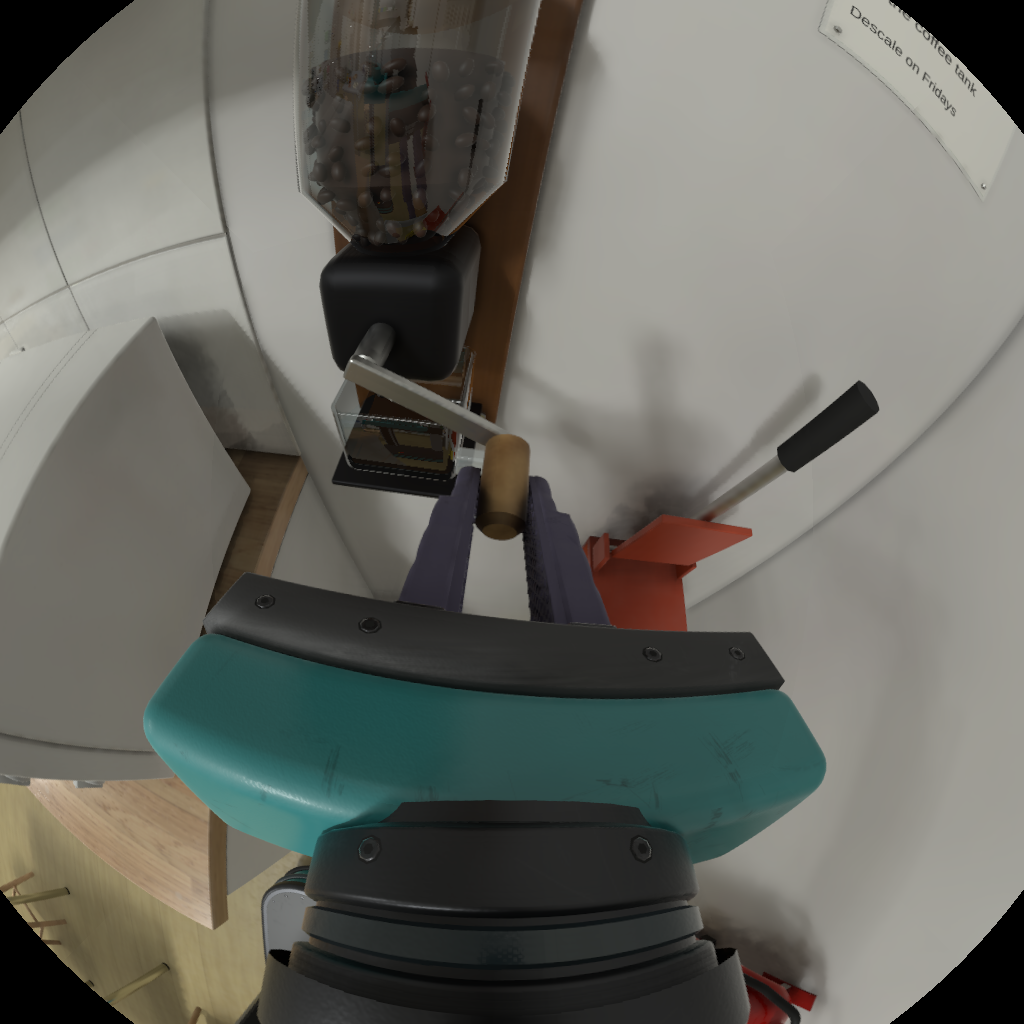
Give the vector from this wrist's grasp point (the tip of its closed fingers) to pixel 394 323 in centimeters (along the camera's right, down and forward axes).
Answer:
(-5.5, -8.6, -3.3)

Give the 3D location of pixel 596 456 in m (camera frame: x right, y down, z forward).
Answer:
(0.096, -0.063, 0.424)

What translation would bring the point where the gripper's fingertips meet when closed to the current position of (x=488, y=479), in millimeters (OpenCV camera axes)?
(-5, -4, -29)

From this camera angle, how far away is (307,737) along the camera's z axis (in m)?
0.043

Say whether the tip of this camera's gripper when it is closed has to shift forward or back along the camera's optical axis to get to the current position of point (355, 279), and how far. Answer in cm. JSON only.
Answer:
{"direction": "back", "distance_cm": 5.5}

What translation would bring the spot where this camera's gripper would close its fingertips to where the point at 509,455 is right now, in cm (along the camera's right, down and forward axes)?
(0.5, -1.6, -2.4)

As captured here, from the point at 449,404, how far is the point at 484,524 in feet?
0.199

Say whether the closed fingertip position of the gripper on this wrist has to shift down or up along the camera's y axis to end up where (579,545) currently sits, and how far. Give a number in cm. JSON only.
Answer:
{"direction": "down", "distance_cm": 2.3}

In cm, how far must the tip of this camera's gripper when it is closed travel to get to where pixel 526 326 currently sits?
16.3

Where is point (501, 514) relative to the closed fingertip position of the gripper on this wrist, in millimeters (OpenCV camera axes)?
(1, 12, -40)

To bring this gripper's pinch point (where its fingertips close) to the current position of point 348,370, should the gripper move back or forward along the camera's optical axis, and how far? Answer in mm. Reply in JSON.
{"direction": "back", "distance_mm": 50}

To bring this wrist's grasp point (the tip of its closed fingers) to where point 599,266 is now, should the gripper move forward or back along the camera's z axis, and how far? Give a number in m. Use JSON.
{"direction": "forward", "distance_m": 0.028}

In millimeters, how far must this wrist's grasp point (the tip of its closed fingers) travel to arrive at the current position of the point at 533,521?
56

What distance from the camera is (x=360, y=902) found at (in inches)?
0.95

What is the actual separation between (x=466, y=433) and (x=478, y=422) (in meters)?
0.010

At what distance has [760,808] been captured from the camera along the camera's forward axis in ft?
0.139

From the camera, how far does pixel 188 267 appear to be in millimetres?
206

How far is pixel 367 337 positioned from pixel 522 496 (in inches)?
4.32

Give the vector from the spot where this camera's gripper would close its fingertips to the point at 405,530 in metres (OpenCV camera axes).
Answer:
(-0.169, 0.041, 0.405)

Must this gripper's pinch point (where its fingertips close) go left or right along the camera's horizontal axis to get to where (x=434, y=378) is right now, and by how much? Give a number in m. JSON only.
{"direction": "left", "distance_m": 0.039}
